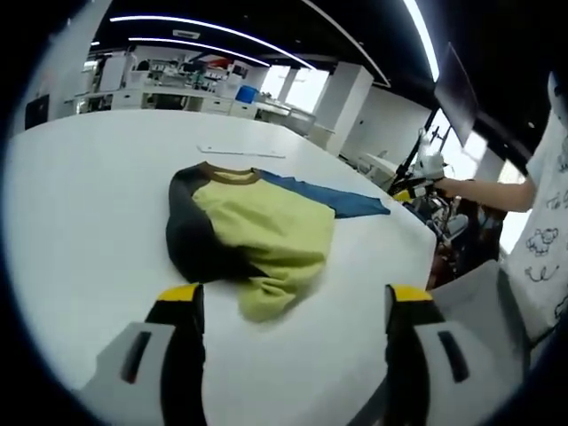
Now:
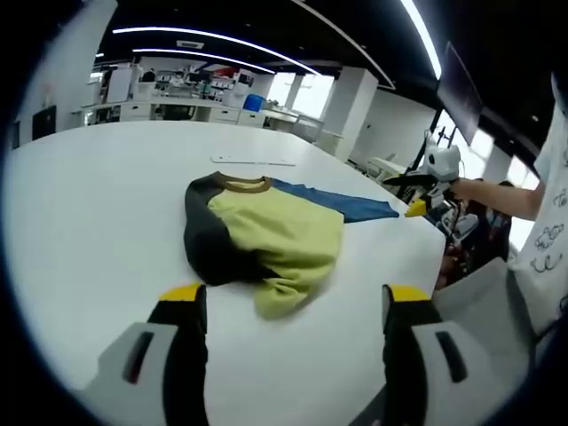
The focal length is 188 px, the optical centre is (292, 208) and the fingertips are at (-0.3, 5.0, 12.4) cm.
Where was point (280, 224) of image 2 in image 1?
[267, 219]
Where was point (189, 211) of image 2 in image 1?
[172, 203]
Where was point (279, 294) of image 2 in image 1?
[265, 294]
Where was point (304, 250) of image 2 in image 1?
[293, 247]
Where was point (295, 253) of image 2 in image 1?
[282, 250]
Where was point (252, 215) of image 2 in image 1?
[238, 209]
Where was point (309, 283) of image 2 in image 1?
[297, 283]
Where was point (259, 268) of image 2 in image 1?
[245, 266]
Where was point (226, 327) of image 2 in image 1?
[212, 328]
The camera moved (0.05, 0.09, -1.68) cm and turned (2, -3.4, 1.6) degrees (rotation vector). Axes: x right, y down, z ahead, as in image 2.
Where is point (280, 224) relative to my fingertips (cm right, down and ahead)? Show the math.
Same point in image 1: (267, 219)
Lens distortion: small
Without the rotation = (267, 219) rotated by (-2, 3.4, -1.6) degrees = (279, 226)
Shift in y = 226 - 224 = 2 px, too small to triangulate
Depth ≈ 25.4 cm
Right of the camera = (x - centre x) · depth / focal length = (280 - 292) · 25.4 / 188 = -1.6 cm
Down from the camera = (y - centre y) · depth / focal length = (224 - 208) · 25.4 / 188 = 2.2 cm
From the fingertips = (right, down, depth) - fingertips = (-1.6, 2.2, 25.4) - (-0.3, 5.0, 12.4) = (-1.3, -2.8, 13.0) cm
Would the fingertips close on that exact spot? no
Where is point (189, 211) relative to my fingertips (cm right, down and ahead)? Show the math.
Same point in image 1: (172, 203)
Lens distortion: too large to triangulate
Depth ≈ 25.2 cm
Right of the camera ≈ -15.4 cm
Down from the camera ≈ 0.4 cm
From the fingertips = (right, down, depth) - fingertips = (-15.4, 0.4, 25.2) - (-0.3, 5.0, 12.4) = (-15.1, -4.6, 12.8) cm
Would the fingertips close on that exact spot? no
